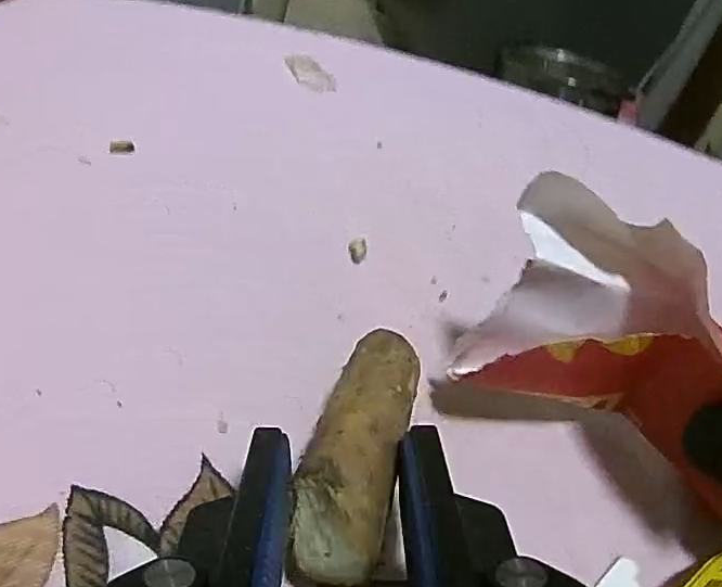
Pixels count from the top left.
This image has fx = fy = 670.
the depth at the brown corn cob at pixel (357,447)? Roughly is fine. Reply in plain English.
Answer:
I'd say 0.12 m.
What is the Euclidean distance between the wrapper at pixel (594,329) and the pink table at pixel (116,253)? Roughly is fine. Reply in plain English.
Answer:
Best guess: 0.12 m.
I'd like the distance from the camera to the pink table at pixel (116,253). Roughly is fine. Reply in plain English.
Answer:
0.16 m.
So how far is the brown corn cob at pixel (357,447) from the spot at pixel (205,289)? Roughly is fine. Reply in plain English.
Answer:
Close to 0.07 m.
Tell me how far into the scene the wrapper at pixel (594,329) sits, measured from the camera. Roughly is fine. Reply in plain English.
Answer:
Somewhere near 0.14 m.
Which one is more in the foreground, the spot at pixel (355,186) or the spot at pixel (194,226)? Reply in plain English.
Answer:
That would be the spot at pixel (194,226).
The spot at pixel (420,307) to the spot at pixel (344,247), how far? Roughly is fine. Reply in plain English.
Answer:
Around 0.03 m, point to point.
